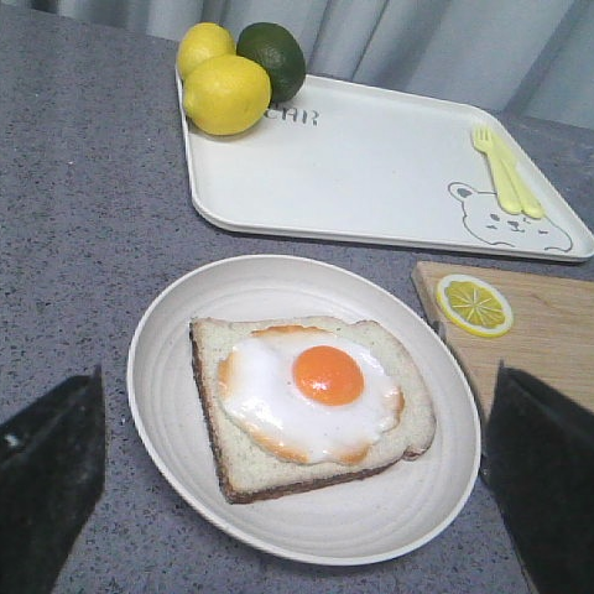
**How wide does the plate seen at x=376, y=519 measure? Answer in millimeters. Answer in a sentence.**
From the image, the width of the plate seen at x=376, y=519 is estimated at 193 mm.

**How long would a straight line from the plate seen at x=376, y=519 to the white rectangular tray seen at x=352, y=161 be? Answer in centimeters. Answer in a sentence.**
Taking depth into account, the plate seen at x=376, y=519 and the white rectangular tray seen at x=352, y=161 are 35.6 cm apart.

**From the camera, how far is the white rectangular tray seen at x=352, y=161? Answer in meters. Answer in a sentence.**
The white rectangular tray seen at x=352, y=161 is at a depth of 0.580 m.

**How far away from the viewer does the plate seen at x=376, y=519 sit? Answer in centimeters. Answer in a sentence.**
The z-distance from the camera to the plate seen at x=376, y=519 is 30.9 cm.

